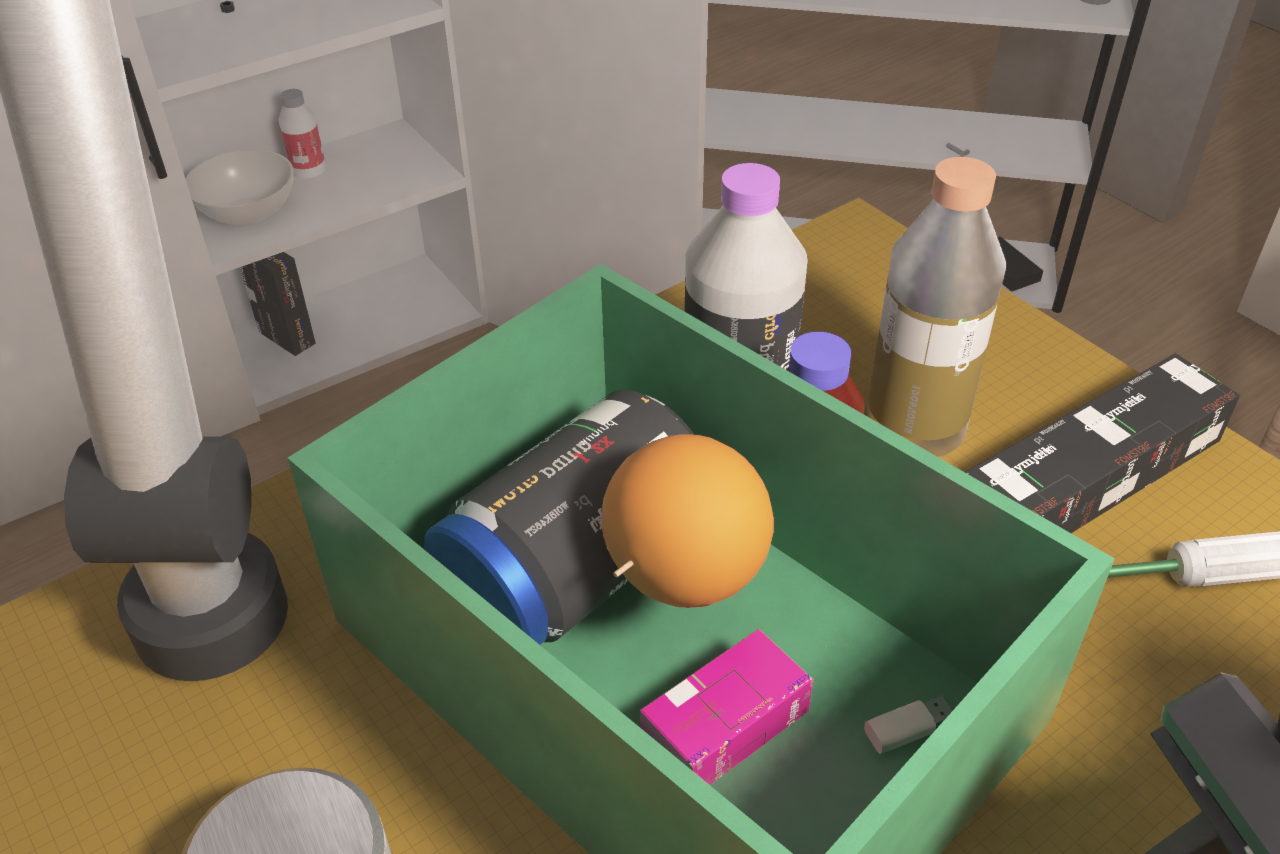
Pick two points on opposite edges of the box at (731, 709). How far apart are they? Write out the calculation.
Real size ≈ 4.5 cm
Edge pixels: (700, 668), (759, 747)
Size in the image = sqrt((759 - 700)^2 + (747 - 668)^2) = 99 px
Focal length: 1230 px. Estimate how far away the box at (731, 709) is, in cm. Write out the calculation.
Distance = focal length * real size / size in the image = 1230 * 4.5 / 99 = 55.9 cm
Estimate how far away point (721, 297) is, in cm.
65.1
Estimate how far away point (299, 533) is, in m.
0.681
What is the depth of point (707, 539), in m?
0.526
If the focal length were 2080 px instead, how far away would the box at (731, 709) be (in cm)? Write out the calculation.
Distance = focal length * real size / size in the image = 2080 * 4.5 / 99 = 94.5 cm
